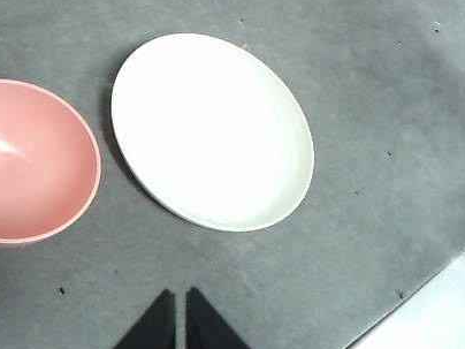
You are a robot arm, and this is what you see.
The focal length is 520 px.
> Which is the closer of the two, the bowl at 5,160 or the white plate at 212,131? Tell me briefly.
Pretty sure it's the bowl.
> Let's figure out how wide the white plate at 212,131 is. Tell me briefly.
Something like 20.0cm.
